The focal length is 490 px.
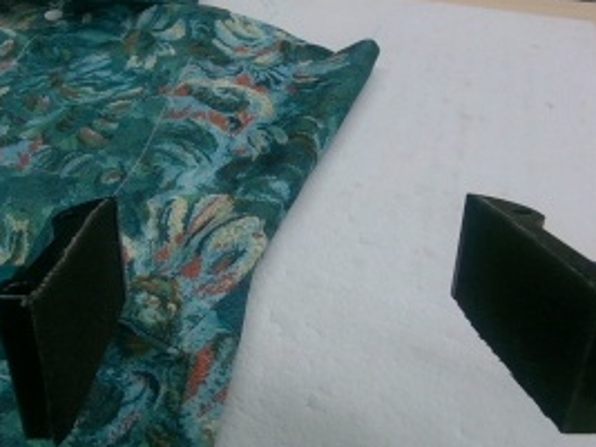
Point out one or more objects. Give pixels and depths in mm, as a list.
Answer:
- shirt (45,106): 253 mm

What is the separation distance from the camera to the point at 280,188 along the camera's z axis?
0.612 ft

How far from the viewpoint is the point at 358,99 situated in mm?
261

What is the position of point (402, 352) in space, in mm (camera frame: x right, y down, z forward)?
(32, 40, 157)

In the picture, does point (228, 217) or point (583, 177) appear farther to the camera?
point (583, 177)

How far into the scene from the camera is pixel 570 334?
0.079m

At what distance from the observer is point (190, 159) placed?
21.9 centimetres

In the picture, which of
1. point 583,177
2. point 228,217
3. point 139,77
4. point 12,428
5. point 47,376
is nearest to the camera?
point 47,376

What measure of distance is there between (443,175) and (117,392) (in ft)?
0.517

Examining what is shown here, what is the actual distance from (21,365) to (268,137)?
0.169 m

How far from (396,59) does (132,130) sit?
0.521 feet

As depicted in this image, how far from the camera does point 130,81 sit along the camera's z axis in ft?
0.883

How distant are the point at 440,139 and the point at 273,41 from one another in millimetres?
122

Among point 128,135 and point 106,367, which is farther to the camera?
point 128,135

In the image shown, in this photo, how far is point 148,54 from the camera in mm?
290

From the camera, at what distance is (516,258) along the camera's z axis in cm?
9.0

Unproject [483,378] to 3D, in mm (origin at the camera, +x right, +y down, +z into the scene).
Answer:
(55, 47, 152)

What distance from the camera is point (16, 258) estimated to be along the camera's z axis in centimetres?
17.3
